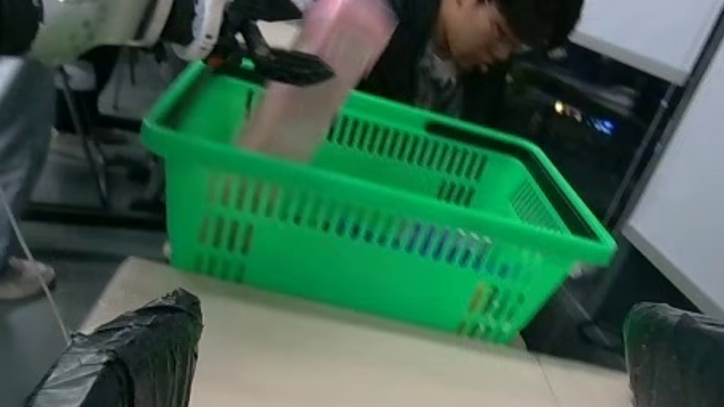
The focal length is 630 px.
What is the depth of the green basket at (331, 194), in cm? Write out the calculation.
True size ≈ 37.6 cm
Edge pixels: (161, 154), (608, 261)
Size in pixels = √((608 − 161)² + (261 − 154)²) = 460 px
Distance = focal length × true size ÷ size in pixels = 630 × 37.6 ÷ 460 = 51.5 cm
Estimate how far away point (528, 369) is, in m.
0.561
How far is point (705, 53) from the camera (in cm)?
103.5
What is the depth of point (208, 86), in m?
0.632
